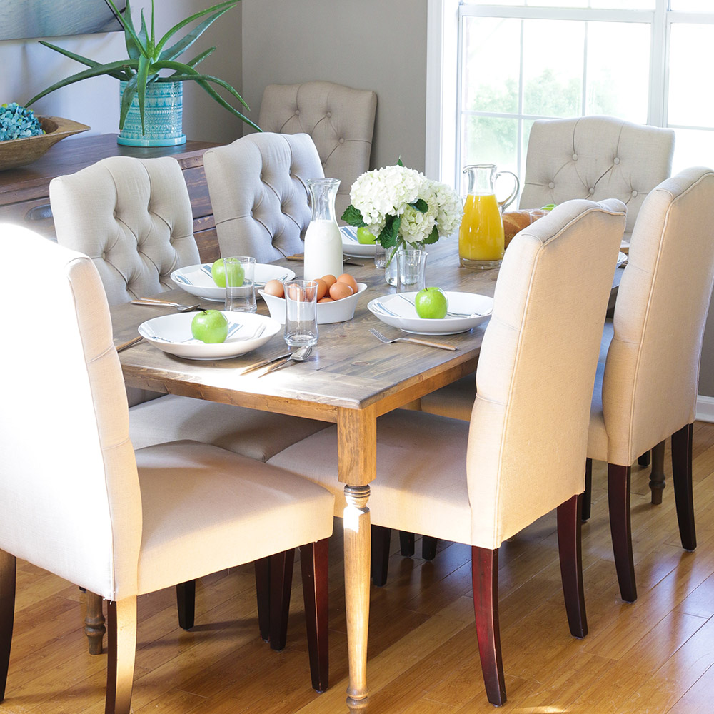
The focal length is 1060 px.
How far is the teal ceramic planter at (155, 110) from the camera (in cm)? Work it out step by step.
Opposite edges: (117, 138), (186, 138)
Actual span: about 24.5 cm
Span in pixels = 186 - 117 = 69 px
Depth = focal length * actual span / span in pixels = 1060 * 24.5 / 69 = 376.4 cm
